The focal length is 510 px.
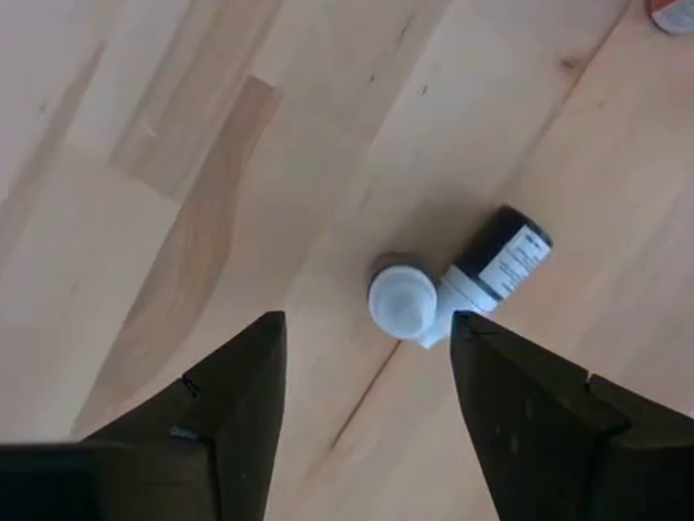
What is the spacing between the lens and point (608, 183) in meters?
0.159

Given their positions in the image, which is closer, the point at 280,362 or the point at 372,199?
the point at 280,362

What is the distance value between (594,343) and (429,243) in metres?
0.063

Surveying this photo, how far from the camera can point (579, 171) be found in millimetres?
158

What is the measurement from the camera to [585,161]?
0.518 feet

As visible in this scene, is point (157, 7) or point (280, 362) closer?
point (280, 362)

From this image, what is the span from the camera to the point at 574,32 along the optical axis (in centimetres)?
15.2

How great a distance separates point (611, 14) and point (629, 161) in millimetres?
44

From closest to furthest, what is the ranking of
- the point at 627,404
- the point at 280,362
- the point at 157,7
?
1. the point at 627,404
2. the point at 280,362
3. the point at 157,7

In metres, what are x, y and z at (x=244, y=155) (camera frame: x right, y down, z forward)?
(-0.033, -0.033, 0.160)

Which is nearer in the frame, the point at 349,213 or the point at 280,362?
the point at 280,362

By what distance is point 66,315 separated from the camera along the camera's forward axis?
0.557ft

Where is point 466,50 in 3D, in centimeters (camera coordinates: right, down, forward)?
(3.6, -6.3, 15.3)

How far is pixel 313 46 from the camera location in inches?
6.06

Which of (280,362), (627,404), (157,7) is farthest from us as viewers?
(157,7)

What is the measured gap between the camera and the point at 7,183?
163 millimetres

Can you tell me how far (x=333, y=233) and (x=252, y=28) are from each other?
0.068 m

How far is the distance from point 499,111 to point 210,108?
0.090 m

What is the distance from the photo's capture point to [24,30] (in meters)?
0.154

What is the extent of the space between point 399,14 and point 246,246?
3.37 inches

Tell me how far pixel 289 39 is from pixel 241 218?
0.057 m

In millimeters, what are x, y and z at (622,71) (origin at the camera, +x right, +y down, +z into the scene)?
(83, -57, 153)

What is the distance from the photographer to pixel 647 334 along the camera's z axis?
166mm
